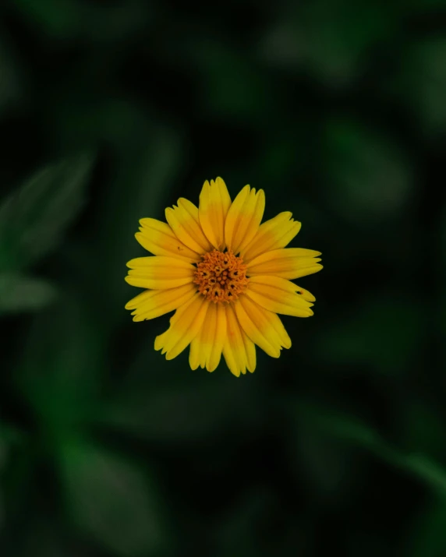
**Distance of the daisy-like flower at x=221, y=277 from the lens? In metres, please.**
roughly 0.11 metres

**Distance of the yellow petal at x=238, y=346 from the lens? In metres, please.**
roughly 0.11 metres

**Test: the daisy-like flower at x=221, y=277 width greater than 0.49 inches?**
yes

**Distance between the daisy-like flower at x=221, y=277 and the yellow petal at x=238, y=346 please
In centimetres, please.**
roughly 1 centimetre

